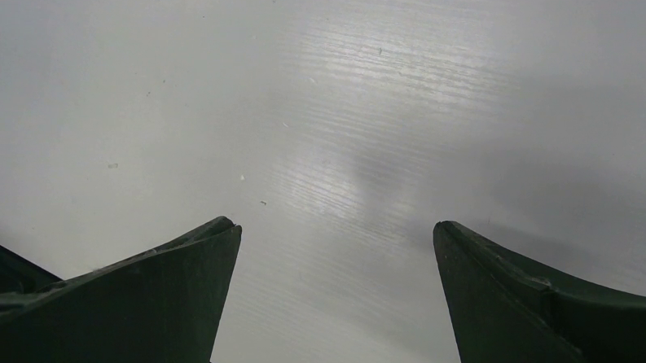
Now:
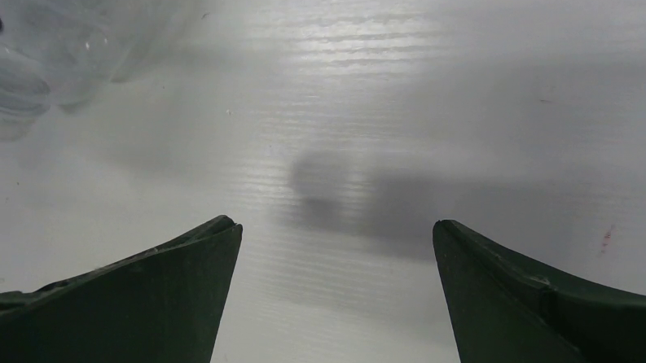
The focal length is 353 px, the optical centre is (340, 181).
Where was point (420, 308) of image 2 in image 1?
hidden
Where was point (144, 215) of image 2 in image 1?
[268, 127]
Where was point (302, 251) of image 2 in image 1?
[407, 186]
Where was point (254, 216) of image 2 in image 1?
[372, 145]
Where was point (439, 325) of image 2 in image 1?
hidden
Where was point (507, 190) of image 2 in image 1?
[620, 163]
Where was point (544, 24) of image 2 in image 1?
out of view
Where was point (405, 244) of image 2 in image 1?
[508, 196]
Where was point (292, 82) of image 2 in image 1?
[445, 33]
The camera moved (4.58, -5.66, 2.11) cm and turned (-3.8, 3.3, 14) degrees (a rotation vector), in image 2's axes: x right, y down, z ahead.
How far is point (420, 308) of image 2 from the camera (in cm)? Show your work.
In image 1: hidden, so can't triangulate
Depth: about 18.2 cm
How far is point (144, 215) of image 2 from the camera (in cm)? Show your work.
In image 1: (268, 127)
Lens distortion: small
Corrected for the turn = (268, 127) rotated by (3.8, -3.3, -14) degrees = (232, 124)
Shift in y = 124 - 215 = -91 px
Pixels from centre = 124 - 181 = -57 px
Depth = (focal length * move down - pixels from centre * move ahead) / shift = (353 * (-5.66) - (-57) * 2.11) / (-91) = (-1997.98 - (-120.27)) / (-91) = -1877.71 / (-91) = 20.6 cm
